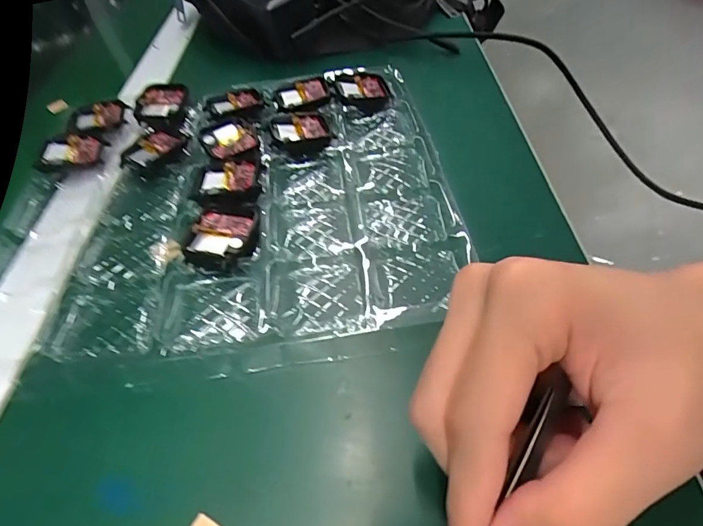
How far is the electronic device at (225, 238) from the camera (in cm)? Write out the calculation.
Edge pixels: (181, 244), (256, 244)
Real size: about 4.5 cm
Size in pixels = 256 - 181 = 75 px
Focal length: about 440 px
Distance from the camera = focal length * real size / size in pixels = 440 * 4.5 / 75 = 26.4 cm
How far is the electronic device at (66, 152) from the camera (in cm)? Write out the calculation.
Edge pixels: (39, 156), (104, 147)
Real size: about 4.8 cm
Size in pixels = sqrt((104 - 39)^2 + (156 - 147)^2) = 66 px
Distance from the camera = focal length * real size / size in pixels = 440 * 4.8 / 66 = 32.0 cm
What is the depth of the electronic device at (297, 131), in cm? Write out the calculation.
Edge pixels: (270, 135), (332, 132)
Real size: about 4.6 cm
Size in pixels = sqrt((332 - 270)^2 + (135 - 132)^2) = 62 px
Distance from the camera = focal length * real size / size in pixels = 440 * 4.6 / 62 = 32.6 cm
